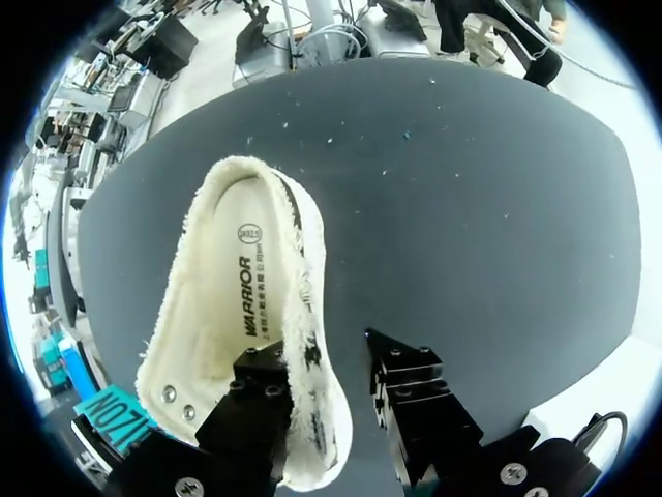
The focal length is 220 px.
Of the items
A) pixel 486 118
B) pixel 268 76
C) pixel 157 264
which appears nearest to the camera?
pixel 486 118

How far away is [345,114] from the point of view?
136 mm

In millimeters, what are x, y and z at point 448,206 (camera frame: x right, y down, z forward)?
(75, -32, 131)

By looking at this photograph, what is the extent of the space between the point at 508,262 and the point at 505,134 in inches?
4.20

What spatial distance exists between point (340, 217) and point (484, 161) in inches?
4.64

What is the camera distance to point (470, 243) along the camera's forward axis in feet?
0.427

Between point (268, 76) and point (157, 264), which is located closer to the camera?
point (268, 76)

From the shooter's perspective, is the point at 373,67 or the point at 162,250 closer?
the point at 373,67

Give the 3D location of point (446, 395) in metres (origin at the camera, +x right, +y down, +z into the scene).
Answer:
(0.042, 0.054, 0.064)

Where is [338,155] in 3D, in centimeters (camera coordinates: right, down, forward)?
(0.1, -6.6, 13.8)

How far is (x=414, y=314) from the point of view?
0.449ft

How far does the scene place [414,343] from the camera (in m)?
0.138

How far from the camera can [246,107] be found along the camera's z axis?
14.5cm

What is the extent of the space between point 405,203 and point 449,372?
132 millimetres

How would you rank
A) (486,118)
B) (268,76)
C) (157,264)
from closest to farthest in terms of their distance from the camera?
(486,118) → (268,76) → (157,264)

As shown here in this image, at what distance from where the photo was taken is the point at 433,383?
0.072m

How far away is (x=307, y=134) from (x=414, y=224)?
0.097 meters

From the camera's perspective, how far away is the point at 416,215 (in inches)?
5.27

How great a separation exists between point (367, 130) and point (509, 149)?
0.392ft

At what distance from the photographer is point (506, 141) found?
0.120m

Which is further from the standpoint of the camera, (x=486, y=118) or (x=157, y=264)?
(x=157, y=264)

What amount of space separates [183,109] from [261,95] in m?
0.112

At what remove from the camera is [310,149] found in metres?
0.140
